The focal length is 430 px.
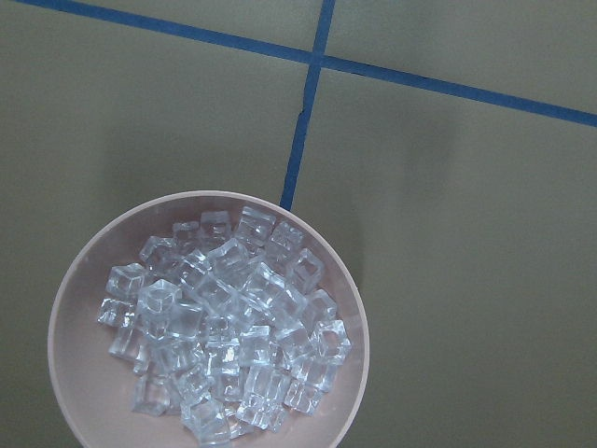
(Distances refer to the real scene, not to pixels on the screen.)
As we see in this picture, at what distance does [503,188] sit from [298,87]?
0.192m

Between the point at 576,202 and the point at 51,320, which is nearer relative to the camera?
the point at 51,320

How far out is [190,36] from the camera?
0.356 meters

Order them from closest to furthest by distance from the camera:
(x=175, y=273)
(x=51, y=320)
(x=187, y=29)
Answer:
(x=51, y=320) < (x=175, y=273) < (x=187, y=29)

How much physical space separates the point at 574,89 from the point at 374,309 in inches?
9.85

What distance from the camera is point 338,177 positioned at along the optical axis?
0.362m

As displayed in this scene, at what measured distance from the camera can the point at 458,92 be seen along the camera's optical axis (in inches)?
14.18

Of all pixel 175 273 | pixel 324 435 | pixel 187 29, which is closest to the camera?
pixel 324 435

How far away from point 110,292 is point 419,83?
0.293m

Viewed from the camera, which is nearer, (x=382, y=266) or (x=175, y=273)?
(x=175, y=273)

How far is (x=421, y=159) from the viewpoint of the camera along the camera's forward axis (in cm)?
36.3

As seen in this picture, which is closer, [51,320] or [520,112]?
[51,320]

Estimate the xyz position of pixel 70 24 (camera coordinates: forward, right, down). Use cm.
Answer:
(35.5, -18.9, -16.3)

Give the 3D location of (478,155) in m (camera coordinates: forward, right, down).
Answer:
(0.363, 0.150, -0.057)

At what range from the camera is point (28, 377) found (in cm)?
36.6

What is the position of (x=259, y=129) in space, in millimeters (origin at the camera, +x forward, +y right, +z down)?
(360, -33, -78)

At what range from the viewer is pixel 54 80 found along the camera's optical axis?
1.168ft

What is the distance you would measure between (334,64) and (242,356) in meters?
0.242

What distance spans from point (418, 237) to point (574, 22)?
8.73 inches

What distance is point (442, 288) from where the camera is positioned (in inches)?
14.46

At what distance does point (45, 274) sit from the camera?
36.3 cm

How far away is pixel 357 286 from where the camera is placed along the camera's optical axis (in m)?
0.366

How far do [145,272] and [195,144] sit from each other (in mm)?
114
